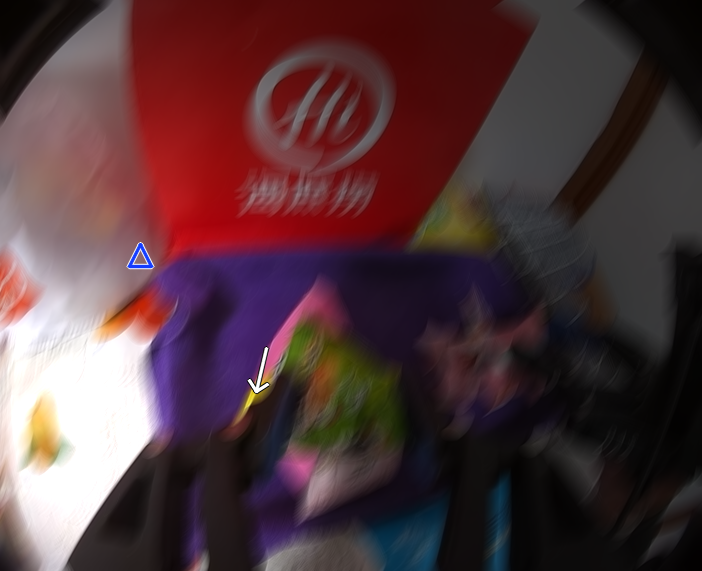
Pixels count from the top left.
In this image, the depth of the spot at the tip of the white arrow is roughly fifteen centimetres.
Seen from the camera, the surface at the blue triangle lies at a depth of eighteen centimetres.
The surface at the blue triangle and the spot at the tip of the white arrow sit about fifteen centimetres from each other.
